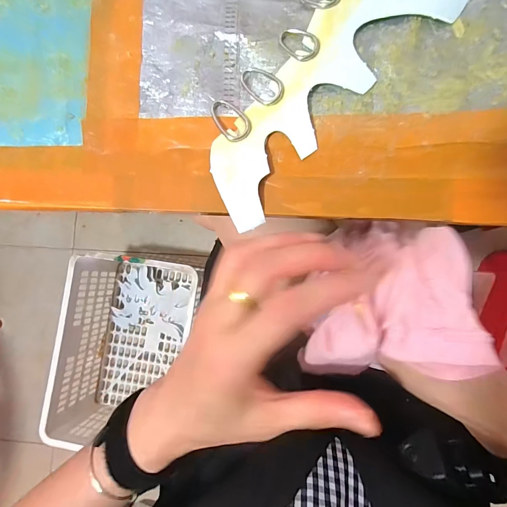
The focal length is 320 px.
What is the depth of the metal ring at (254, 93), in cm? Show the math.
Edges: (244, 71), (279, 100)
Real size: about 3.2 cm
Size in pixels = sqrt((279 - 244)^2 + (100 - 71)^2) = 45 px
Depth = focal length * real size / size in pixels = 320 * 3.2 / 45 = 22.8 cm
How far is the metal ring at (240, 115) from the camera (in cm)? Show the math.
Edges: (213, 103), (247, 137)
Real size: about 3.3 cm
Size in pixels = sqrt((247 - 213)^2 + (137 - 103)^2) = 48 px
Depth = focal length * real size / size in pixels = 320 * 3.3 / 48 = 22.0 cm
